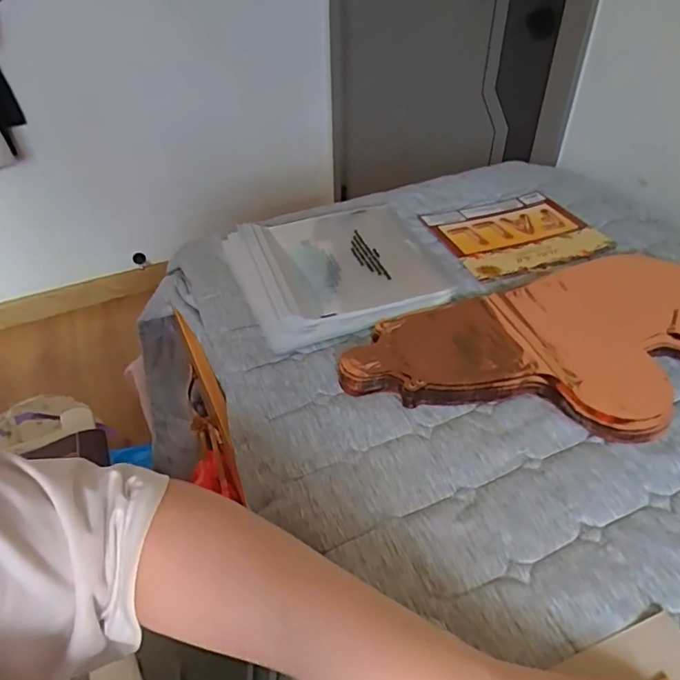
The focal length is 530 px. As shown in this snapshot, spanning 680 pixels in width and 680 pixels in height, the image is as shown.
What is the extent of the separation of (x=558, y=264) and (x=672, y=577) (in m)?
0.38

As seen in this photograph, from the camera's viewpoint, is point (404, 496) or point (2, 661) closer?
point (2, 661)

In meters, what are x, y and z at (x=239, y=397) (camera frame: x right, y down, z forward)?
(-0.093, 0.053, 0.485)

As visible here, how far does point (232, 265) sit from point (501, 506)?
0.38m

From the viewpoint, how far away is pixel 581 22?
0.88m

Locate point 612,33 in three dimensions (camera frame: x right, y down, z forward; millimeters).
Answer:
(450, -507, 870)

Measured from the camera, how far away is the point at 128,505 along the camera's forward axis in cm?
33.5

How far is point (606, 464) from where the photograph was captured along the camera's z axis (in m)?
0.42

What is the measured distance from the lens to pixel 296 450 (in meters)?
0.44

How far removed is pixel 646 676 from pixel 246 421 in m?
0.33

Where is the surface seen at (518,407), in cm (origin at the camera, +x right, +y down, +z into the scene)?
(15.8, 6.0, 46.5)

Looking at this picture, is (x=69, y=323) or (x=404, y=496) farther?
(x=69, y=323)

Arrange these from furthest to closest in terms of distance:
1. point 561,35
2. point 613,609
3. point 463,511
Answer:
point 561,35, point 463,511, point 613,609

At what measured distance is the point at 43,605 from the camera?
282 millimetres

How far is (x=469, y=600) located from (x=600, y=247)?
1.584 ft

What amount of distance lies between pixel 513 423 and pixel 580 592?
0.470ft

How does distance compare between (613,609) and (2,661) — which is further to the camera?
(613,609)

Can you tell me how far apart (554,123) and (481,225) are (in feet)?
1.47

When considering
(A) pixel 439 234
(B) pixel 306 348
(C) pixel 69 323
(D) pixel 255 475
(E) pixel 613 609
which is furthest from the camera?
(C) pixel 69 323

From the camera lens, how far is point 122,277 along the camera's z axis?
1.66 metres

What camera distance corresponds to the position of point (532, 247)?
661 millimetres

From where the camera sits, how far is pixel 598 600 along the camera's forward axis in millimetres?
340

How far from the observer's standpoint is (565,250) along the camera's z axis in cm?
65.3
